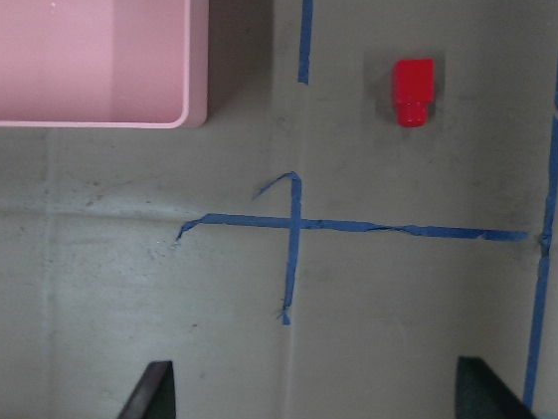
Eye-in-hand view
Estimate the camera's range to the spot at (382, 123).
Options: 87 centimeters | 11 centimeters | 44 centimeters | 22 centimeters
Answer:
44 centimeters
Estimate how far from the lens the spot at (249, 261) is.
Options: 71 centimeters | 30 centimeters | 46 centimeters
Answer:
46 centimeters
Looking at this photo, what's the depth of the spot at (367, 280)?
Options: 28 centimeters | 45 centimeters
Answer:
45 centimeters
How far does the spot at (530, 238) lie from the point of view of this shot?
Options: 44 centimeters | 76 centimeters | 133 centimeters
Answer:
44 centimeters
